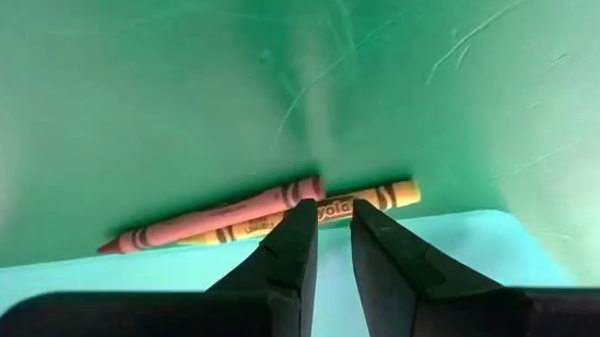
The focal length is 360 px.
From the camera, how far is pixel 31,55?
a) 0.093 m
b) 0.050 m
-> a) 0.093 m
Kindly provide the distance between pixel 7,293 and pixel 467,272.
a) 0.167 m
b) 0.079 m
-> a) 0.167 m
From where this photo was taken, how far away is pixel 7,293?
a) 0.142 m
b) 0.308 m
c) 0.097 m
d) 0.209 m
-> a) 0.142 m
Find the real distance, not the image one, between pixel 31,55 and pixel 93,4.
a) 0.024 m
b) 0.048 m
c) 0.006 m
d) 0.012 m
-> a) 0.024 m
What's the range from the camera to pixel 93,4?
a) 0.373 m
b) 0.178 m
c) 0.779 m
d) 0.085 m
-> d) 0.085 m
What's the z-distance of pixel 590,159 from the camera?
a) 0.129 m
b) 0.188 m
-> a) 0.129 m
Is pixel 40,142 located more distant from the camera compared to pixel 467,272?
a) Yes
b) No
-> a) Yes
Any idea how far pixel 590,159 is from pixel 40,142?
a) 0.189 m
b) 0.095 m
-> a) 0.189 m
